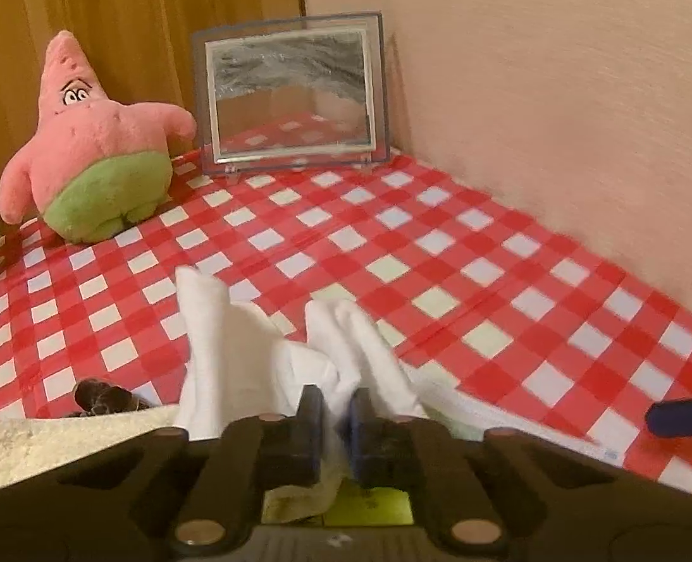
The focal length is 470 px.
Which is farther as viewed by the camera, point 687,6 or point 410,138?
point 410,138

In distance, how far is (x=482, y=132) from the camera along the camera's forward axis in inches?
17.66

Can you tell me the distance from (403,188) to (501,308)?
0.643ft

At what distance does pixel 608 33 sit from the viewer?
0.929 ft

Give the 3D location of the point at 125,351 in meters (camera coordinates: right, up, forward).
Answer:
(-0.168, -0.054, 0.330)

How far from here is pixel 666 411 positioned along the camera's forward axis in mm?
167

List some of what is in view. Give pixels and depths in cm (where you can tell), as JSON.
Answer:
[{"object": "pale yellow towel", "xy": [34, 444]}, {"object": "white tissue", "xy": [250, 350], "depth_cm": 15.5}, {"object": "pink starfish plush", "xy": [92, 153], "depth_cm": 40.0}]

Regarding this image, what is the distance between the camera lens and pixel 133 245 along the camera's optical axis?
0.442 meters

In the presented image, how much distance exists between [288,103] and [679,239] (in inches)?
16.32

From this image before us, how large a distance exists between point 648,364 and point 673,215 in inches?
4.77

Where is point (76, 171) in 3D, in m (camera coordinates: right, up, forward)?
(-0.263, 0.107, 0.398)

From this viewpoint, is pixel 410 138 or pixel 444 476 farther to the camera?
pixel 410 138

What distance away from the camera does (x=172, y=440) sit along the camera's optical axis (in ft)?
0.298

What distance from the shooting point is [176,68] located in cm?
54.7

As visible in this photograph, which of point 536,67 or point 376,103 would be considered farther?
point 376,103

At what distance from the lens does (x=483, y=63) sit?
404 mm

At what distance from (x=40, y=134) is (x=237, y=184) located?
23.3 centimetres

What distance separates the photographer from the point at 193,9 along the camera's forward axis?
1.698 feet
